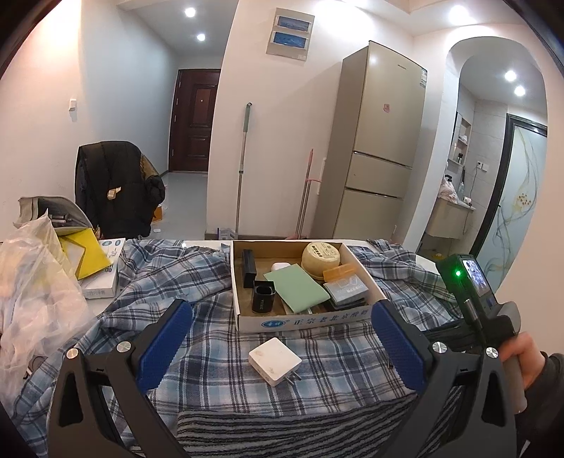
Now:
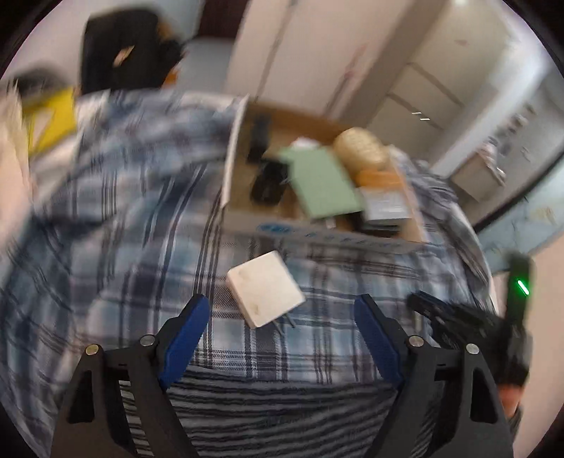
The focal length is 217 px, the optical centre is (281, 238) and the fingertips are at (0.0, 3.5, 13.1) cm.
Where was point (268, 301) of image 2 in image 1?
[279, 365]
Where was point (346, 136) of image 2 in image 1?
[308, 250]
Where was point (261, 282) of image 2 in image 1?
[271, 355]
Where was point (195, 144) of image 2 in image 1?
[207, 281]
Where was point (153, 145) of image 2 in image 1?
[177, 282]
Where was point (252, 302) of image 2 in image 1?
[268, 366]
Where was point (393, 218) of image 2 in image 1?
[355, 295]
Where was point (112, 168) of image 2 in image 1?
[152, 297]
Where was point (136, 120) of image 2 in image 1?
[157, 262]
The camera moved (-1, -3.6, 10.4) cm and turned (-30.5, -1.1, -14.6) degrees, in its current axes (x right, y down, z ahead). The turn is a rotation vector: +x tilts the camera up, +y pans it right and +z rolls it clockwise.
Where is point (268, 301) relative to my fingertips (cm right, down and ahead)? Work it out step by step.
In image 1: (279, 365)
Lens distortion: too large to triangulate
Depth: about 15.6 cm
Right of the camera: about -1.0 cm
Down from the camera: about 4.7 cm
Offset = (right, down, depth) - fingertips = (-1.0, 4.7, 15.6) - (0.0, 3.5, 13.1) = (-1.0, 1.2, 2.5) cm
Between the fingers? no
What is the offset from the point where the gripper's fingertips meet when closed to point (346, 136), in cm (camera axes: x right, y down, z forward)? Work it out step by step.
In image 1: (308, 250)
Lens distortion: too large to triangulate
Depth: about 25.5 cm
Right of the camera: about 8.5 cm
Down from the camera: about -13.5 cm
Offset = (right, down, depth) - fingertips = (8.5, -13.5, 25.5) - (0.0, 3.5, 13.1) = (8.5, -17.0, 12.4) cm
Between the fingers? no
